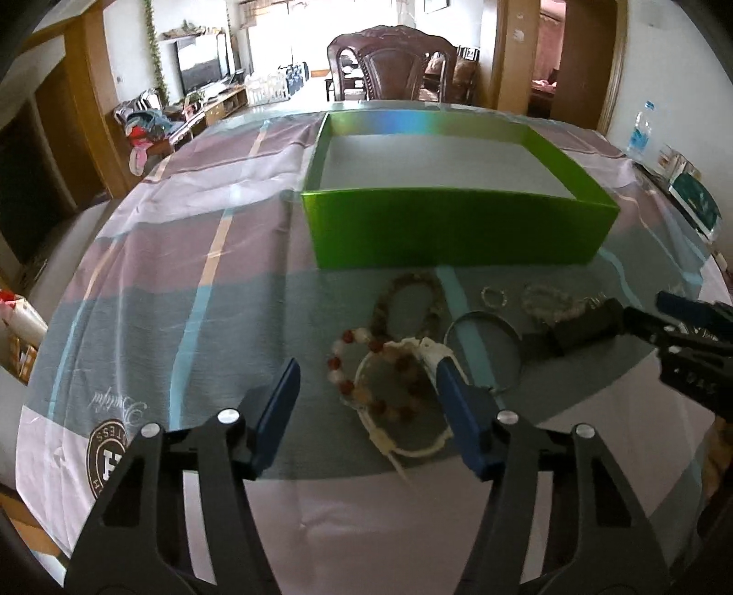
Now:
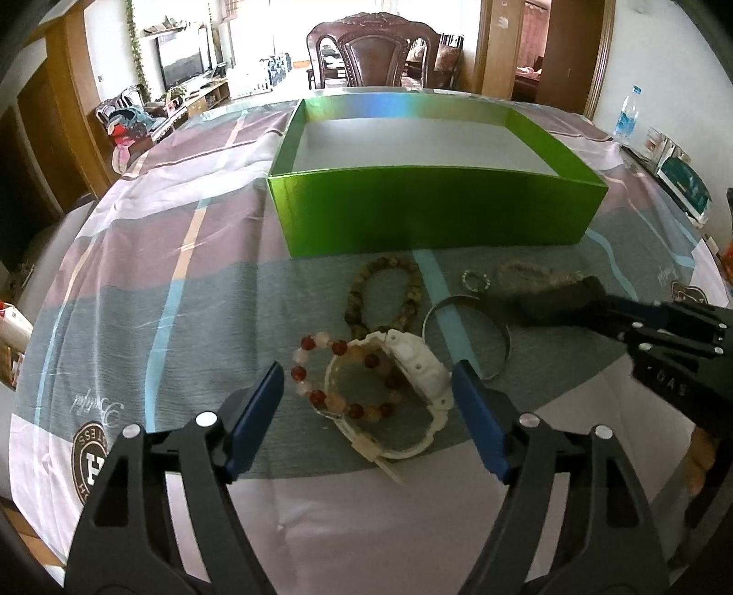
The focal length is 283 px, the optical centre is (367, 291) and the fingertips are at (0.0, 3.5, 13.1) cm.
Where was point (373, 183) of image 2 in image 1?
[399, 202]
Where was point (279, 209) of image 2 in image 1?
[311, 224]
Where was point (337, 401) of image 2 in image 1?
[363, 394]
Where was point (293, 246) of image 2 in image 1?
[321, 259]
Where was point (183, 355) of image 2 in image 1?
[210, 359]
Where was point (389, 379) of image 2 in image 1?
[413, 385]
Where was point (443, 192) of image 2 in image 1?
[468, 213]
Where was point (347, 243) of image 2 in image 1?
[373, 257]
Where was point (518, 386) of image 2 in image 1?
[530, 399]
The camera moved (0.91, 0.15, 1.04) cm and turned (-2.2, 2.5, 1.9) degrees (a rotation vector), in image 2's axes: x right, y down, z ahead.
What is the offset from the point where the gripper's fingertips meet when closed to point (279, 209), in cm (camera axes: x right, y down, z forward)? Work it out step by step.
Same point in image 1: (311, 224)
Lens distortion: too large to triangulate
Depth ≈ 17.3 cm
Right of the camera ≈ -5.7 cm
Down from the camera ≈ -5.3 cm
From the fingertips = (right, down, depth) - fingertips = (-5.7, -5.3, 17.3) - (0.0, 3.5, 13.1) = (-5.7, -8.8, 4.2) cm
If I closed now, would that point be between the fingertips? no
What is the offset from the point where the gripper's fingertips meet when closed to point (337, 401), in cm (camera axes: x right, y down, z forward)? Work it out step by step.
Same point in image 1: (363, 394)
Lens distortion: too large to triangulate
Depth ≈ 12.9 cm
Right of the camera ≈ -1.4 cm
Down from the camera ≈ 5.3 cm
From the fingertips = (right, down, depth) - fingertips = (-1.4, 5.3, 12.9) - (0.0, 3.5, 13.1) = (-1.4, 1.8, -0.2) cm
If I closed now, would that point be between the fingertips? maybe
